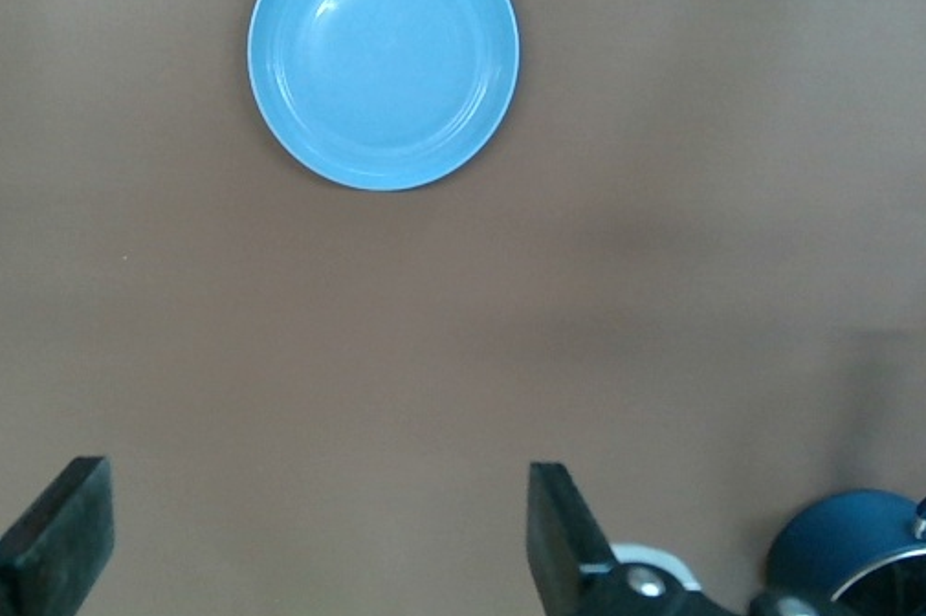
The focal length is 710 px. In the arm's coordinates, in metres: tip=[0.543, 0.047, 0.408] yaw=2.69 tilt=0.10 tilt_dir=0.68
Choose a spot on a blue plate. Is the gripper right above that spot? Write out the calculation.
Blue plate: pixel (382, 57)
Spot straight below the gripper: (375, 192)
Offset right in the image ≈ 0.007 m
Offset up in the image ≈ 0.105 m
Image right, in the arm's axes = (cos(yaw), sin(yaw)) = (cos(2.69), sin(2.69)) = (-0.900, 0.436)
Image up, in the arm's axes = (-sin(yaw), cos(yaw)) = (-0.436, -0.900)
Move = offset right × image right + offset up × image up = 0.007 × (-0.900, 0.436) + 0.105 × (-0.436, -0.900) = (-0.052, -0.091) m
Goal = tip + move = (0.543, 0.047) + (-0.052, -0.091) = (0.491, -0.044) m
Distance to move = √((-0.052)² + (-0.091)²) = 0.105 m
Lined up (within 0.02 m)? 0.105 ≥ 0.02, so no
